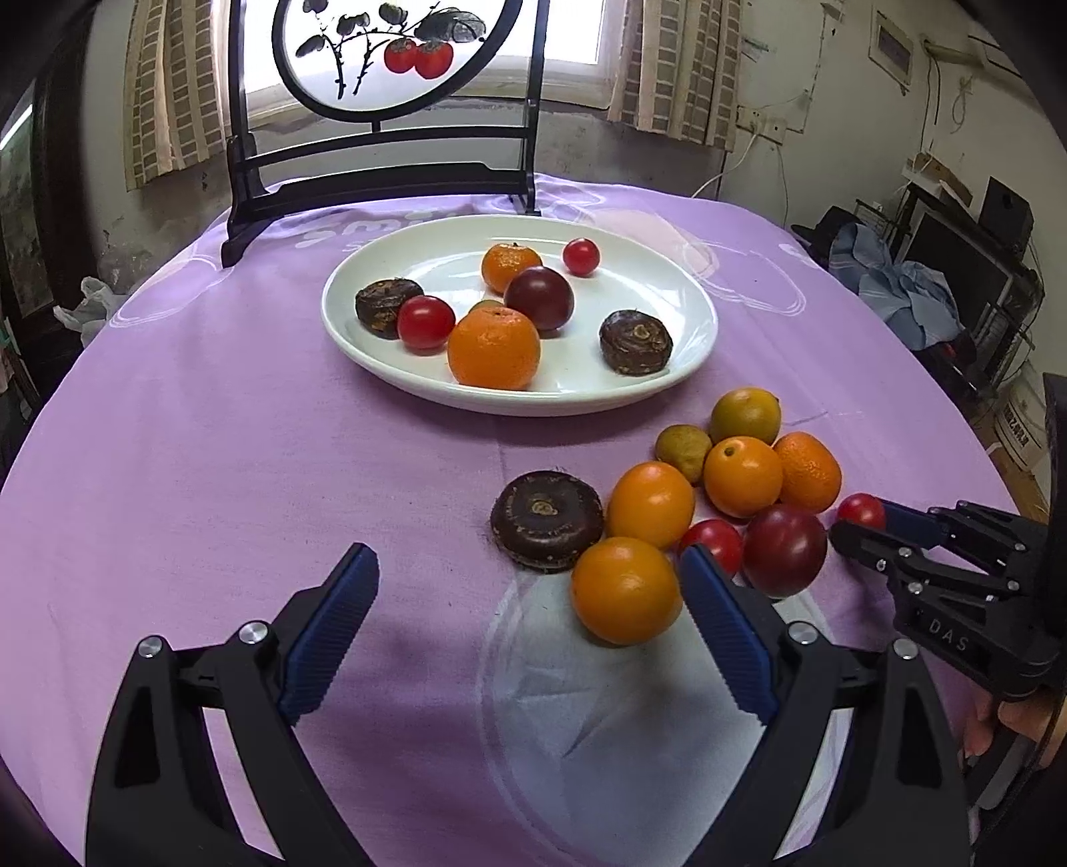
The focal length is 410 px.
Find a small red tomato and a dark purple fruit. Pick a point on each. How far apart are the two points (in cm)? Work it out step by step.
Small red tomato: at (424, 320), depth: about 20.8 cm
Dark purple fruit: at (539, 293), depth: about 22.3 cm
Offset across the image: about 6.4 cm
Depth offset = 22.3 - 20.8 = 1.5 cm
Straight-line distance = sqrt(offset across the image^2 + depth offset^2) = sqrt(6.4^2 + 1.5^2) = 6.6 cm
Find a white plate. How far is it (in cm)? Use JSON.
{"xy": [439, 254], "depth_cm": 30.7}
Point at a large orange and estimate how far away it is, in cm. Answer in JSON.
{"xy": [624, 585], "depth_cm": 12.0}
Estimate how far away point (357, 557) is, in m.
0.101
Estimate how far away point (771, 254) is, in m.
0.416
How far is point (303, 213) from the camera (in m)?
0.411
